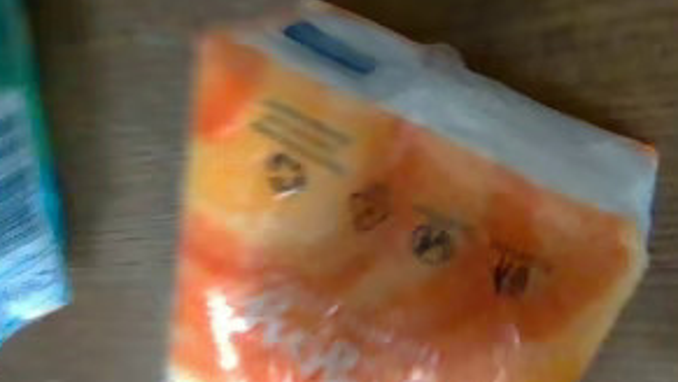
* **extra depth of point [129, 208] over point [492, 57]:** 4.9 cm.
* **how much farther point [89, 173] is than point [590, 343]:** 6.8 cm.
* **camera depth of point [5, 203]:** 13.6 cm.
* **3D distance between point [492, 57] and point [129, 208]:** 7.9 cm.
